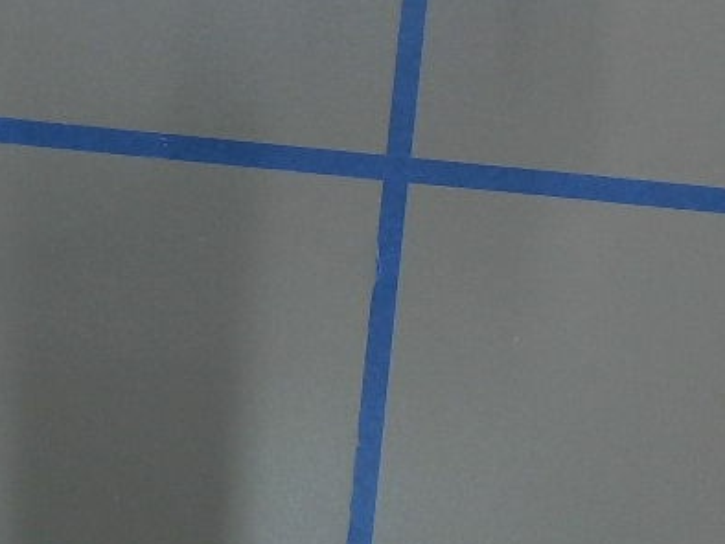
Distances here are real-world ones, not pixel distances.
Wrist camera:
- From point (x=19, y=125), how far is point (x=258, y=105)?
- 3.8 inches.
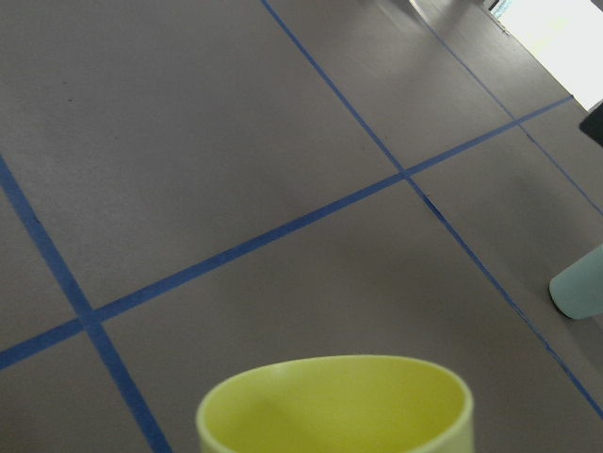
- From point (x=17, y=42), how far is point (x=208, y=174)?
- 7.8 inches.
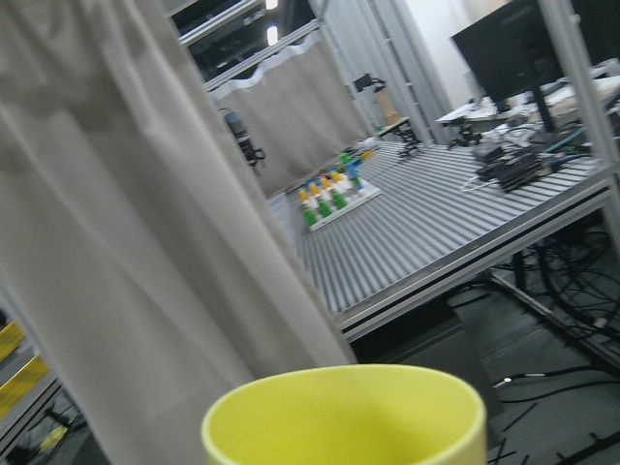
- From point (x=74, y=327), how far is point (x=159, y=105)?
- 18.7 inches.
